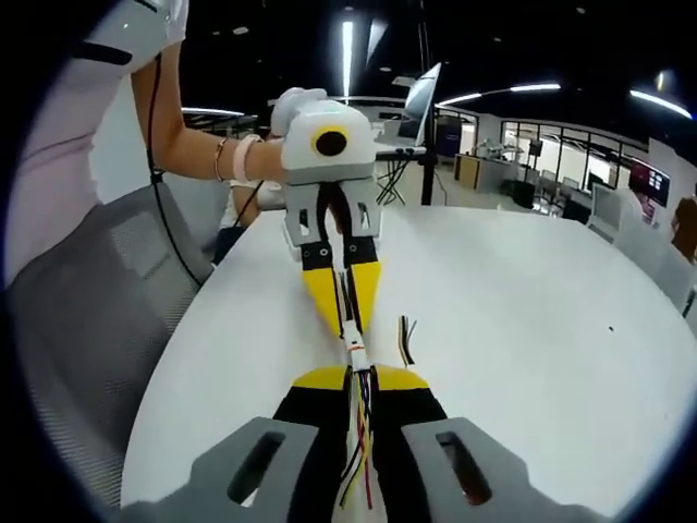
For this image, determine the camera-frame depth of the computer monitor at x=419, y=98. roughly 50.7 cm
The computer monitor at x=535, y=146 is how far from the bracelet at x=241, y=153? roughly 503.1 cm
